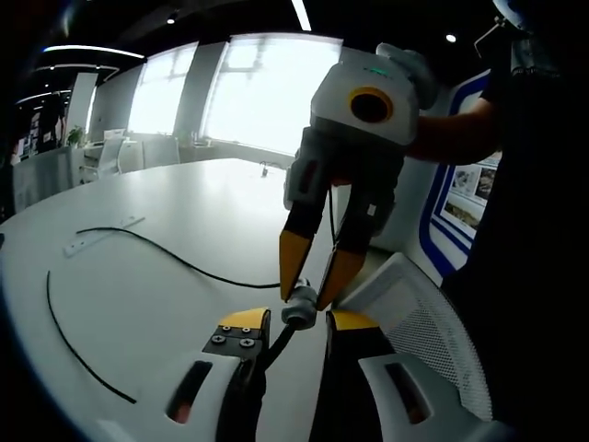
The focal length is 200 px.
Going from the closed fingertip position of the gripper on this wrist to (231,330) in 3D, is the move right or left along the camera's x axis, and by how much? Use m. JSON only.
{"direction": "left", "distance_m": 0.035}

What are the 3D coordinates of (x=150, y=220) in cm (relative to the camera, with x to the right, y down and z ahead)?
(-44.8, -0.9, 46.9)

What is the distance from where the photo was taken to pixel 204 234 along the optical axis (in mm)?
499

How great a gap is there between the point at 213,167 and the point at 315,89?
1685 mm

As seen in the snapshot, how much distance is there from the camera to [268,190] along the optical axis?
108.9cm

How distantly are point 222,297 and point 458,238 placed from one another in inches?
68.56

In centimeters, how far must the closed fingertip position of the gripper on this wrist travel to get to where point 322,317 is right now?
25.9

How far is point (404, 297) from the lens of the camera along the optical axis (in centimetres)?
27.0

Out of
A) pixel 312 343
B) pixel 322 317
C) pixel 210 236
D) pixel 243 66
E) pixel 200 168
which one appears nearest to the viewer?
pixel 312 343

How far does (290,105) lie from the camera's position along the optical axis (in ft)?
7.233

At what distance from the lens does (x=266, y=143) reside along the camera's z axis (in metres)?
2.455

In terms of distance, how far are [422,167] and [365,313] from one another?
2.175m

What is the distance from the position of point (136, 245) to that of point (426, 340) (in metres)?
0.604

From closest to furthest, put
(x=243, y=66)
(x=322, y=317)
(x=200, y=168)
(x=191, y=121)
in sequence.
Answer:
(x=322, y=317) < (x=200, y=168) < (x=243, y=66) < (x=191, y=121)

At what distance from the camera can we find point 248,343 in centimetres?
6.8

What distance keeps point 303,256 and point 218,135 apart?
304.9 centimetres

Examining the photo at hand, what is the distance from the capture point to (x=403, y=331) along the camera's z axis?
23.2 centimetres

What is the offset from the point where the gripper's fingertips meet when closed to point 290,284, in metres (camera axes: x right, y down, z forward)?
(-0.009, -0.016, 0.014)

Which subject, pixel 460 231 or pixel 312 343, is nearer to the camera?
pixel 312 343

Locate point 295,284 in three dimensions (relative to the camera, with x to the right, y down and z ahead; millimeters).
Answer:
(-1, 43, 132)

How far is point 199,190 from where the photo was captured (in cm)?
81.4

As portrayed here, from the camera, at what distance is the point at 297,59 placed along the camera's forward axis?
1.946 m

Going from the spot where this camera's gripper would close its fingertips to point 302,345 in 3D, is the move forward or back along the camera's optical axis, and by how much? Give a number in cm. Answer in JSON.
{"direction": "forward", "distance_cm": 15.6}

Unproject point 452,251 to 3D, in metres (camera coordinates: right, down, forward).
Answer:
(1.310, 0.242, 1.263)

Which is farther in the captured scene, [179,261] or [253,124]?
[253,124]

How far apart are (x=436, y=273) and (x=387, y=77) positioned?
1.867 m
